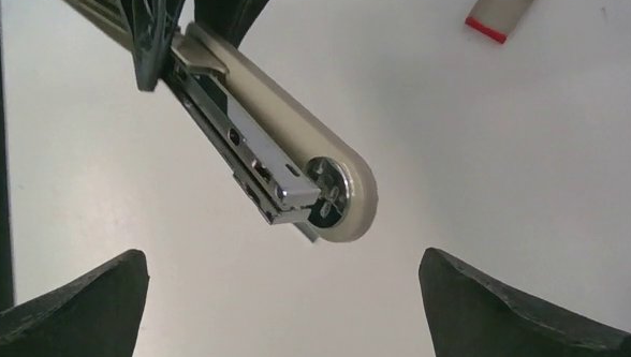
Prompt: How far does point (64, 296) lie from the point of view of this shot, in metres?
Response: 0.097 m

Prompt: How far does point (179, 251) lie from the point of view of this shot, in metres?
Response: 0.355 m

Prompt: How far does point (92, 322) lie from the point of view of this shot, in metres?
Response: 0.101 m

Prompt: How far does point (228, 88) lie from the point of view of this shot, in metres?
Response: 0.218 m

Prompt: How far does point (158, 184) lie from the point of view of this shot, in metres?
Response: 0.372 m

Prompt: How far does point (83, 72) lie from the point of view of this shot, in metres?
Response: 0.407 m

